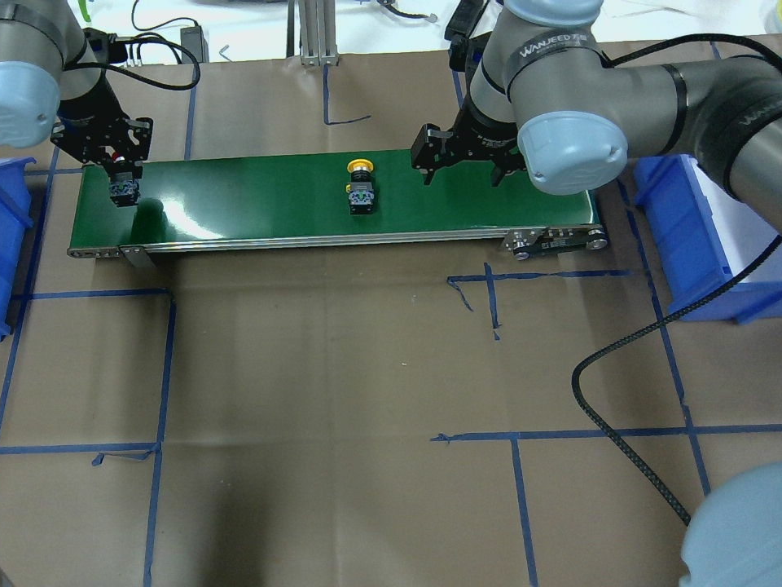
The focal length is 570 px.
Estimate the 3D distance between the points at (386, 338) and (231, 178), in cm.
34.8
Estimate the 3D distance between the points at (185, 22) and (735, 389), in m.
1.221
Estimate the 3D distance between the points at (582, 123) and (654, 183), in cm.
51.7
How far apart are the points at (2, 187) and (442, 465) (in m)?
0.772
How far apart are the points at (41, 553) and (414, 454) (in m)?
0.509
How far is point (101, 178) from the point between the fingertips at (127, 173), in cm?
9.7
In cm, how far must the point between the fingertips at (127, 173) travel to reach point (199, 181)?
11.2
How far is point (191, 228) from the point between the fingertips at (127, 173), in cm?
12.1
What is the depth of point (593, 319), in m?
0.836
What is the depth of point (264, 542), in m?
0.741
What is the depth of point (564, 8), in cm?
45.4
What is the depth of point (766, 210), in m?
0.391
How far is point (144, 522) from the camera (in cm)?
75.6
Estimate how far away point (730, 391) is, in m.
0.786
